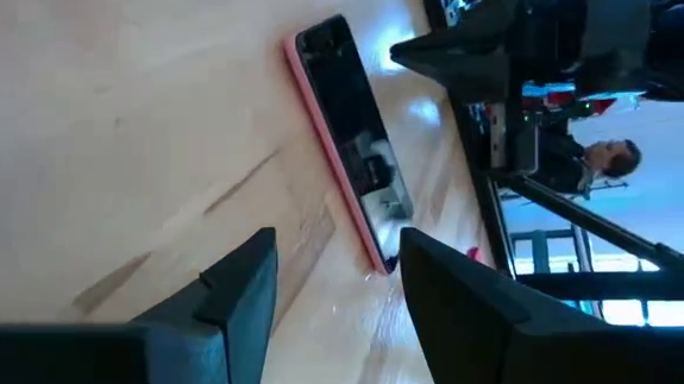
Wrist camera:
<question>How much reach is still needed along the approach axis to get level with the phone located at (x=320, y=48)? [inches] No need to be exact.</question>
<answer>4</answer>
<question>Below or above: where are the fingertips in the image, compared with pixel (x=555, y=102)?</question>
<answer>Below</answer>
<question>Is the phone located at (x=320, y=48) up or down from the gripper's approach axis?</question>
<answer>up</answer>
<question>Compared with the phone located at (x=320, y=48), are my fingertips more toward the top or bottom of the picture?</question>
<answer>Bottom</answer>
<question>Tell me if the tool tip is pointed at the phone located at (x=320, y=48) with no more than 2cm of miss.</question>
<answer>No</answer>
